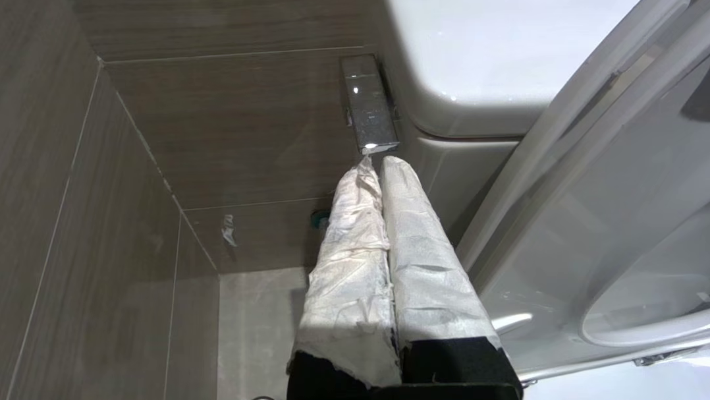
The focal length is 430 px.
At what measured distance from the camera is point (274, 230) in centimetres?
85.2

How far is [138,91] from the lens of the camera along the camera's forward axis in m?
0.548

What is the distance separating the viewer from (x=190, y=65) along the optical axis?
537mm

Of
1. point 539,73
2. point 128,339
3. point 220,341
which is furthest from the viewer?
point 220,341

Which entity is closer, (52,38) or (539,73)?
(539,73)

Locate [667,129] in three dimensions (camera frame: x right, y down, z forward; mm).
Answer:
(142, -32, 199)

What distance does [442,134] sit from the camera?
0.258 meters

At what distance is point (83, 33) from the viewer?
46.7cm

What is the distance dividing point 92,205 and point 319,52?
0.331 metres

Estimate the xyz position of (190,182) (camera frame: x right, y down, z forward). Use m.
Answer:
(-0.277, -0.030, 0.704)

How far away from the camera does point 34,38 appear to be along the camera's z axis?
0.364m

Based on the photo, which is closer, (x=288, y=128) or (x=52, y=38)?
(x=52, y=38)

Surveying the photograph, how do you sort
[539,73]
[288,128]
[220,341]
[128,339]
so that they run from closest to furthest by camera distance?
[539,73] < [128,339] < [288,128] < [220,341]

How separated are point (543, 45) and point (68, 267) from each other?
42.5 cm

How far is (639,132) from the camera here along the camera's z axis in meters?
0.198

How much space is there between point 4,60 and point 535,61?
0.387 meters

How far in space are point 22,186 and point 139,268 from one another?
257 millimetres

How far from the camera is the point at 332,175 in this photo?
0.741m

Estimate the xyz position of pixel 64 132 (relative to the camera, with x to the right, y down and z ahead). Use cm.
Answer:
(-28.2, -6.5, 39.8)

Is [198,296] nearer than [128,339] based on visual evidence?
No

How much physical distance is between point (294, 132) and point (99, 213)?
30.1 centimetres

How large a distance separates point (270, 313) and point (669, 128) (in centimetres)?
85.3

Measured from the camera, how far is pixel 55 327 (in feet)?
1.135
